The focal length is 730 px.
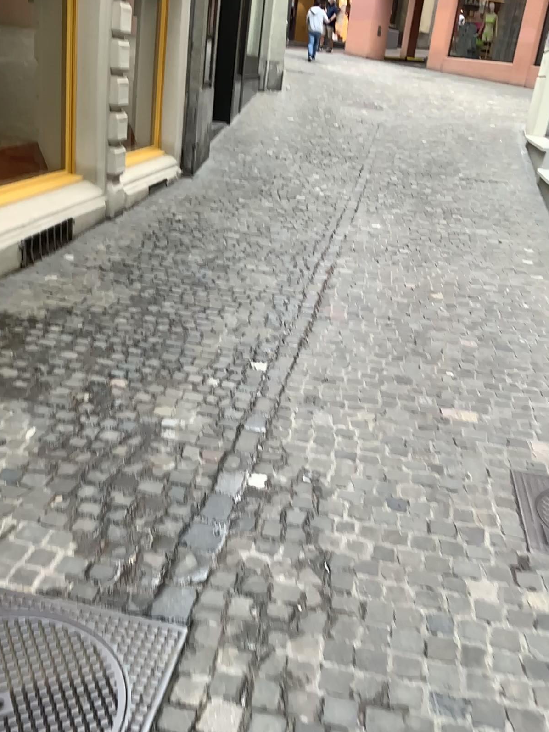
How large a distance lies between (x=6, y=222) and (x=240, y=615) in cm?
358

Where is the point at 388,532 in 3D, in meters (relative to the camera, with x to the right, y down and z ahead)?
(0.42, 0.61, 2.70)

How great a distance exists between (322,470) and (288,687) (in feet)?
3.82

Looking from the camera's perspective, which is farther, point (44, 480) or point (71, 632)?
point (44, 480)

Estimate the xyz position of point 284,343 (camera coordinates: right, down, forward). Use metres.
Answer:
(0.06, -0.14, 4.35)

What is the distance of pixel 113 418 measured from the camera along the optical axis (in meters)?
3.31

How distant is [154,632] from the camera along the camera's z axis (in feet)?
7.03

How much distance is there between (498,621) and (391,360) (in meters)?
2.05

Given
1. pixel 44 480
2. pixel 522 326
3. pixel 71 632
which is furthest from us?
pixel 522 326

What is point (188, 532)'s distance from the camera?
261cm

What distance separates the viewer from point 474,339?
456 centimetres

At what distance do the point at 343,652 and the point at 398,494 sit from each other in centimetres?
92

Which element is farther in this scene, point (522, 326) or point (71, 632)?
point (522, 326)

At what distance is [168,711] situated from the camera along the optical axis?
1.91 meters

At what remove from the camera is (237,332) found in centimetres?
440

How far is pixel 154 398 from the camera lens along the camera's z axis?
3558 millimetres

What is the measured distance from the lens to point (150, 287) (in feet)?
15.9

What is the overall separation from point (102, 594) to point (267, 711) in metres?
0.65

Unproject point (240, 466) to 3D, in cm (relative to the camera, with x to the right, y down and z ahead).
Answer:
(-14, 42, 305)

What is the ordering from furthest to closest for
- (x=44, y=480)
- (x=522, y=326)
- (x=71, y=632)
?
(x=522, y=326)
(x=44, y=480)
(x=71, y=632)

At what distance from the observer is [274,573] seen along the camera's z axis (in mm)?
2436

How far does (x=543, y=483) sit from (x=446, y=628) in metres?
1.10
